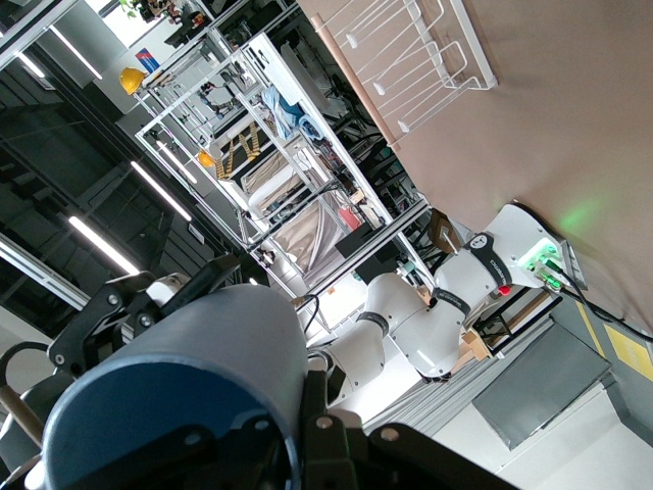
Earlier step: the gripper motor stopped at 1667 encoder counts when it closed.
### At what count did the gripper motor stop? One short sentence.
It stopped at 1667 encoder counts.

### I want to know how far the spot at pixel (x=365, y=340) is from the camera. In m, please. A rough figure will do. Answer in JSON.
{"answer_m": 0.79}

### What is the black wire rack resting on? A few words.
The wire rack is white, not black

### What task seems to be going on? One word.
Placing

### Depth reading at the spot at pixel (x=184, y=298) (m)? A rough figure will do. Answer in JSON.
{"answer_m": 0.21}

### The spot at pixel (x=275, y=306) and the spot at pixel (x=416, y=207): which one is nearer to the camera? Answer in JSON.
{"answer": "spot at pixel (x=275, y=306)"}

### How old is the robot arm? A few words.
Can't tell from the photo

### How far does the camera sit from the cup near (x=194, y=357) (m)? A rough figure will do. Answer in JSON.
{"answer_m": 0.11}

